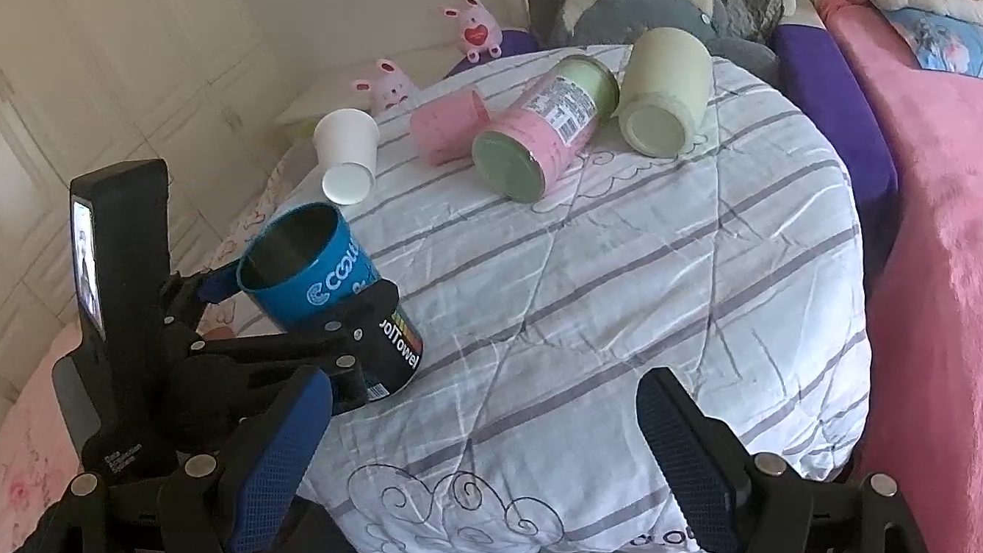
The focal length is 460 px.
Does a 10 centimeters opening suffice to grasp the pink cup at (447, 123) across its width? Answer yes or no.
Answer:
Yes
